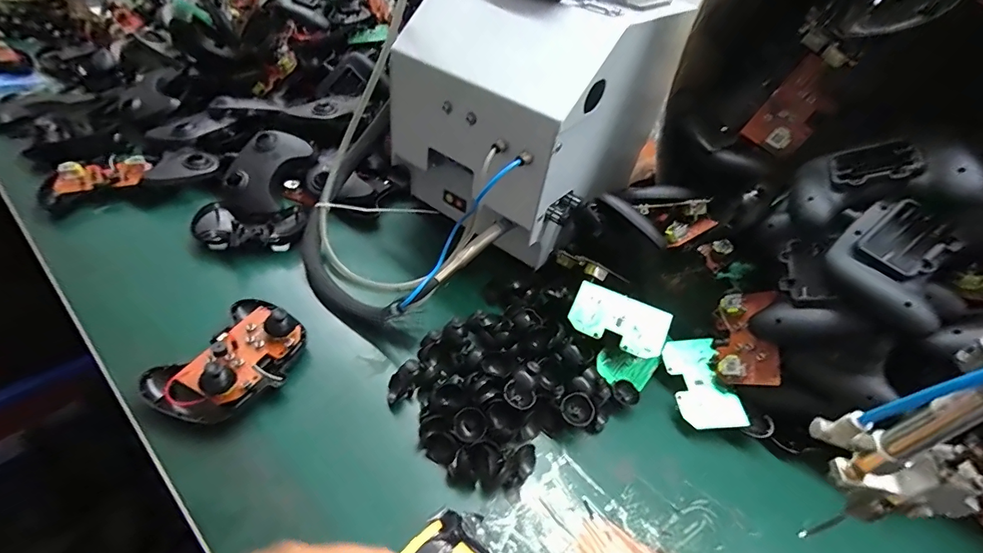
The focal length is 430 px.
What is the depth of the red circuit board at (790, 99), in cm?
43.1
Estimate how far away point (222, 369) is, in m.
0.34
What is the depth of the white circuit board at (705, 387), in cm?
41.7
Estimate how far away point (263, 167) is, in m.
0.54
